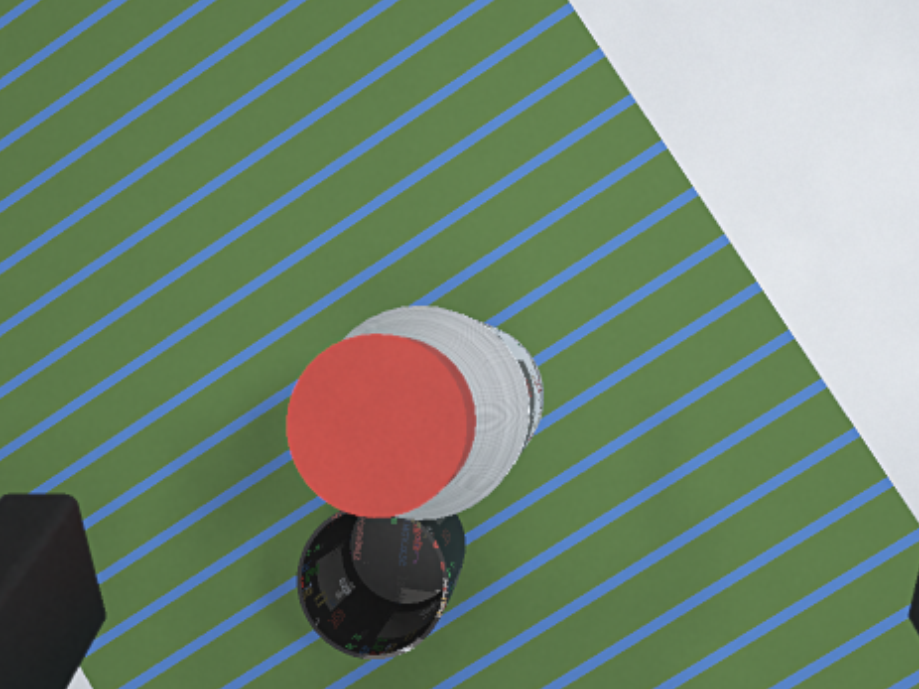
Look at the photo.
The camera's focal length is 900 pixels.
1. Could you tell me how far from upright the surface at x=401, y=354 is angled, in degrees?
90
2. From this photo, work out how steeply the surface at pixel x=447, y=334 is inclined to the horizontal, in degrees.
70
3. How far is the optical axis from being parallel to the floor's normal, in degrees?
8
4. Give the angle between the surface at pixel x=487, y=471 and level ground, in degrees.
70
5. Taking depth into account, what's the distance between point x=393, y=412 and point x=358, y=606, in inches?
5
